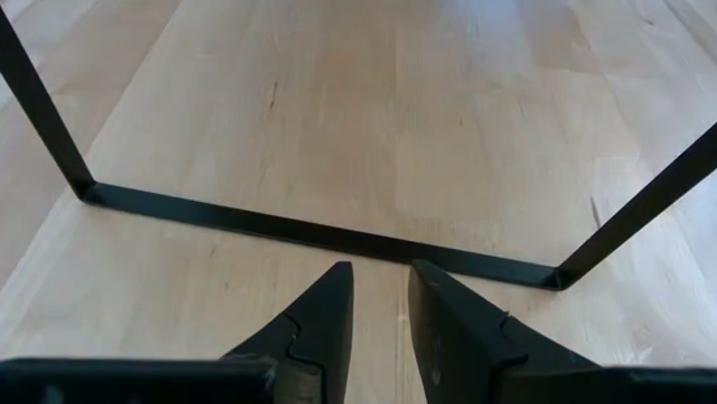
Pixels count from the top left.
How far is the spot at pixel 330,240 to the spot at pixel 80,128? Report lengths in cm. Close to 12.7cm.
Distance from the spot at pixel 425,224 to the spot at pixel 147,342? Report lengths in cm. Approximately 11.7cm.
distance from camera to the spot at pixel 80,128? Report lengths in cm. Around 18.8cm.
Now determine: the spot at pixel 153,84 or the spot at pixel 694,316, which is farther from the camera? Looks like the spot at pixel 153,84.
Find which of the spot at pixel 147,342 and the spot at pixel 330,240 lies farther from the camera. The spot at pixel 330,240 lies farther out.
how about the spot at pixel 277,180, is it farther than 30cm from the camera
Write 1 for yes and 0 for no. 0
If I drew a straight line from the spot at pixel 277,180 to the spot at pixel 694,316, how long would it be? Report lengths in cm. That's roughly 18.7cm.
